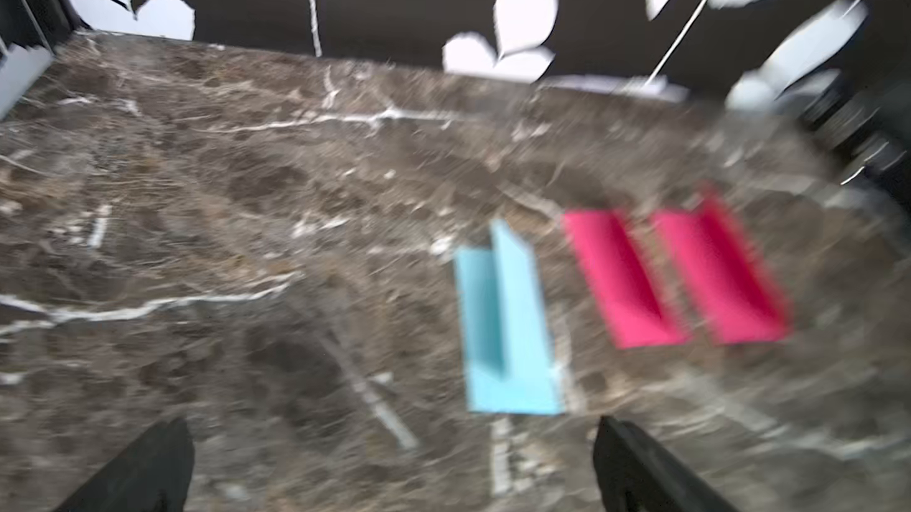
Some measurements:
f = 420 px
Operator: Fingertip proximity: the blue paper at column 503, row 316 or the pink paper at column 640, row 321?
Robot: That would be the blue paper.
